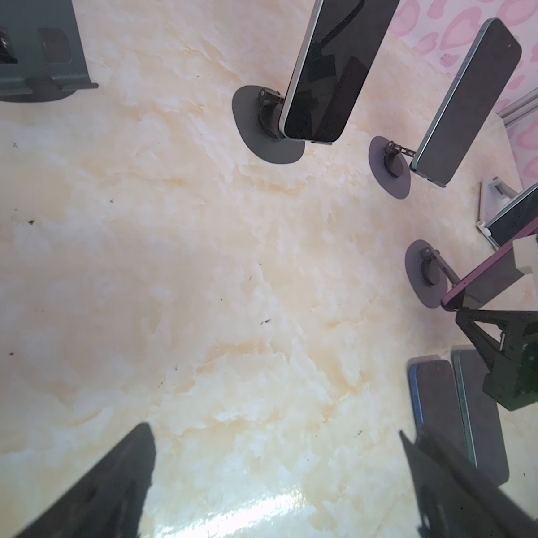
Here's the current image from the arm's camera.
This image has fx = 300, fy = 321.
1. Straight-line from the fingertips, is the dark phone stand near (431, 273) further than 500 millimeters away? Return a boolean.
false
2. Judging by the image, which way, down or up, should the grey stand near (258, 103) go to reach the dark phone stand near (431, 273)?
down
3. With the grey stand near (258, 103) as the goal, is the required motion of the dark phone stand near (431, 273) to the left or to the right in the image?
left
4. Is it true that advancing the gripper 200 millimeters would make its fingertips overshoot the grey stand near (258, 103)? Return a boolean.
false
